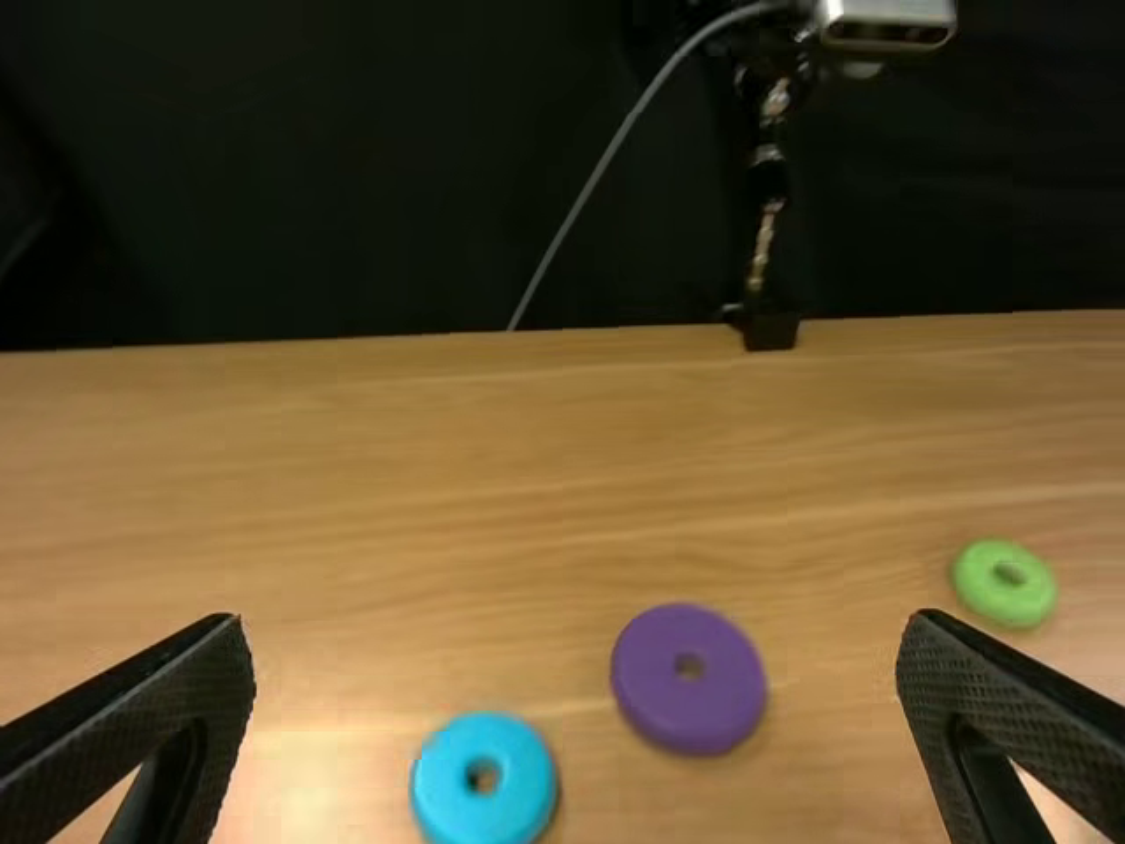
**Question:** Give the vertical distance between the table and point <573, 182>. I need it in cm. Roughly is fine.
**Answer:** 9 centimetres

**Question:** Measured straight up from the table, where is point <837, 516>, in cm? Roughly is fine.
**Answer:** 0 centimetres

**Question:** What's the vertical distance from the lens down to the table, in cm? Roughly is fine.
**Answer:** 32 centimetres

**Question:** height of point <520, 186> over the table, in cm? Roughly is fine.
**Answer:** 8 centimetres

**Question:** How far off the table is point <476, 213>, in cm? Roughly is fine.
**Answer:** 6 centimetres

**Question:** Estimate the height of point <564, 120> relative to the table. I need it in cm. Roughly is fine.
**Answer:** 14 centimetres

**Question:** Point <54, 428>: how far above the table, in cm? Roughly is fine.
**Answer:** 0 centimetres

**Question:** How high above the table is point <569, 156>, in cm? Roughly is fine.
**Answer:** 11 centimetres

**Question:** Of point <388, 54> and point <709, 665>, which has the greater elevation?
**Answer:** point <388, 54>

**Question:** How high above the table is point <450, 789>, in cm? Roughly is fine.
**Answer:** 2 centimetres

